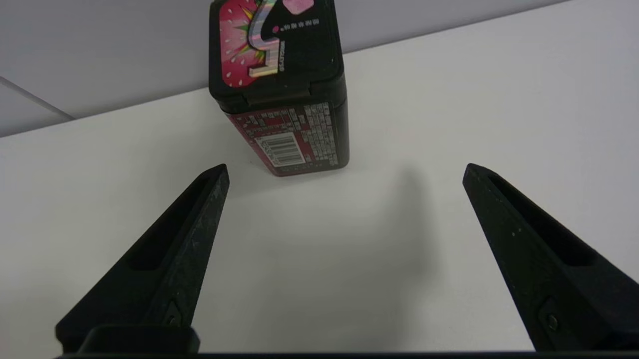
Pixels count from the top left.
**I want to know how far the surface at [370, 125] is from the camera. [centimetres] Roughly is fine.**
18 centimeters

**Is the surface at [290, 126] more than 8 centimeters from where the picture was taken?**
Yes

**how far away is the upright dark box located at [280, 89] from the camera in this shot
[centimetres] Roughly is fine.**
10 centimeters

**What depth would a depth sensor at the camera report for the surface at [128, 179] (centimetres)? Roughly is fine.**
19 centimeters

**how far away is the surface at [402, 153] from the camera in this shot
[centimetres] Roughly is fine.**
18 centimeters

